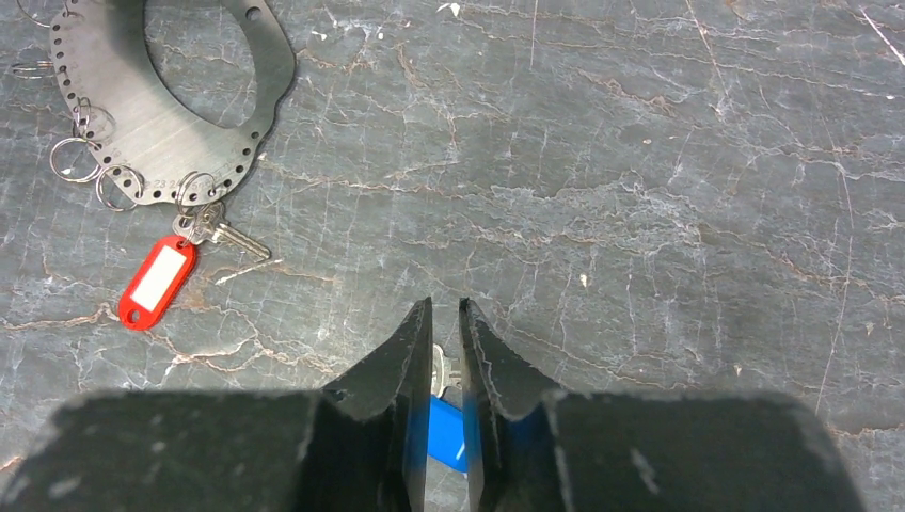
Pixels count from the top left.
Please compute the straight-line distance between the red key located at [164, 271] and the tiny blue-headed key located at [444, 427]. Reply in plain English.
That's roughly 15.1 centimeters.
Please, the length of the red key located at [164, 271]? Reply in plain English.
About 4.9 centimeters, I think.
nearer the camera? the tiny blue-headed key located at [444, 427] or the red key located at [164, 271]
Reply in plain English.
It's the tiny blue-headed key.
